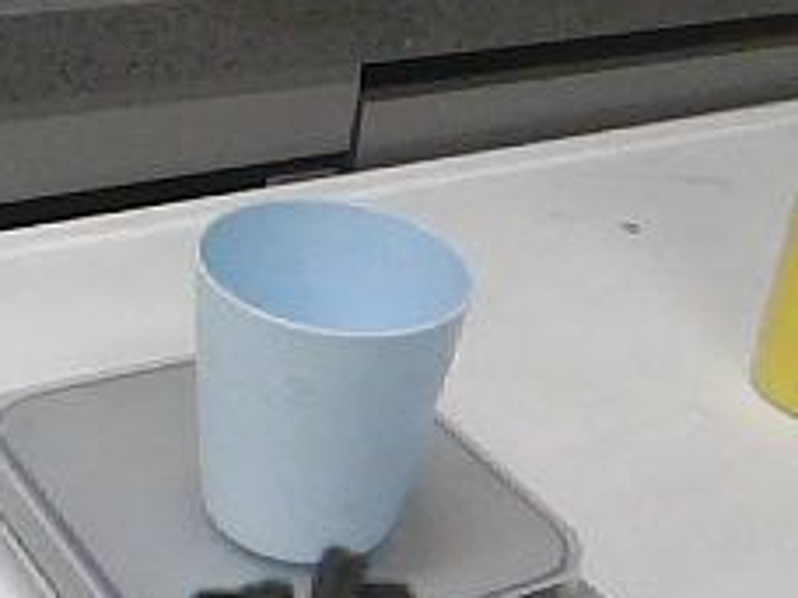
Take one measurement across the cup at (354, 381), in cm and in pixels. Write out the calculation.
Actual size ≈ 6.4 cm
Edge pixels: (197, 381), (439, 381)
Apparent size = 439 - 197 = 242 px
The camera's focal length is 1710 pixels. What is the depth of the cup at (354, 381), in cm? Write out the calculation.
Depth = focal length × actual size / apparent size = 1710 × 6.4 / 242 = 45.2 cm
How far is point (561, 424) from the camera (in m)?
0.621
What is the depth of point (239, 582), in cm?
46.1
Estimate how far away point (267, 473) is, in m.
0.454
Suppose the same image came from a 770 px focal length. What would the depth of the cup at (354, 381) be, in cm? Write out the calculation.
Depth = focal length × actual size / apparent size = 770 × 6.4 / 242 = 20.4 cm
